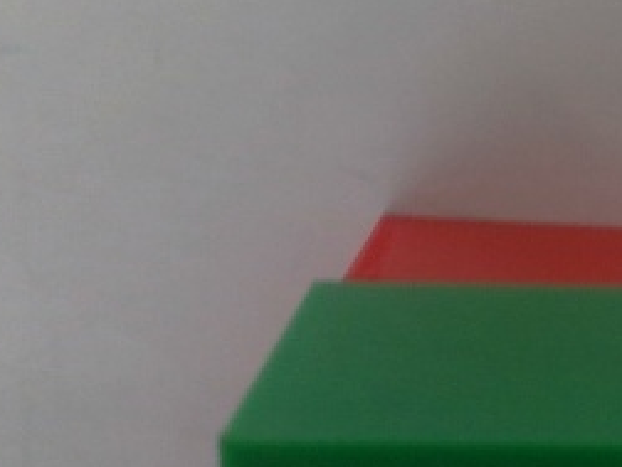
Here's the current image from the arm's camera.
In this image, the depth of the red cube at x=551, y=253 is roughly 6.2 in.
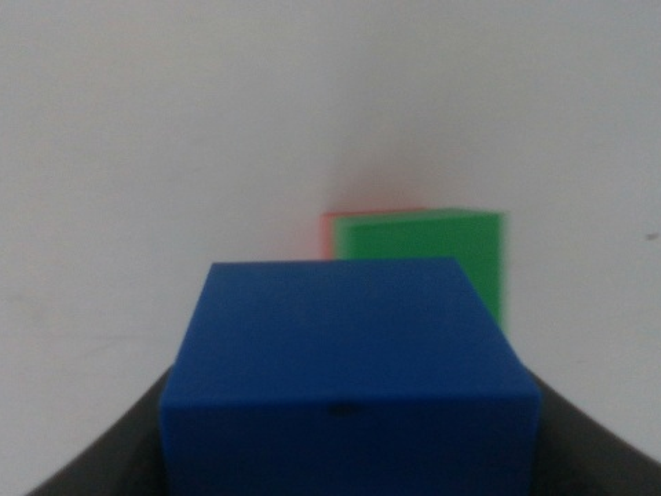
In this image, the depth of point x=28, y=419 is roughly 11.3 in.
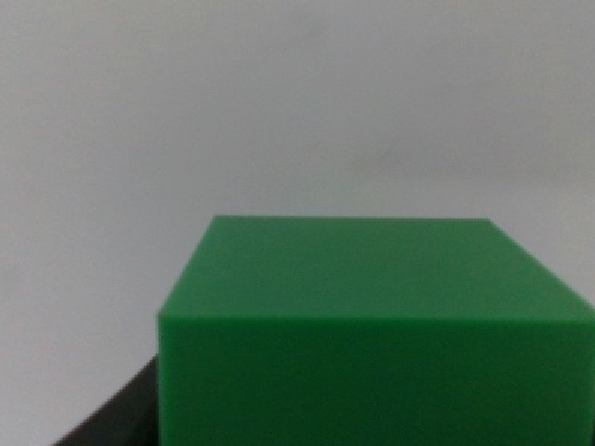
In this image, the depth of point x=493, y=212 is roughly 7.1 in.
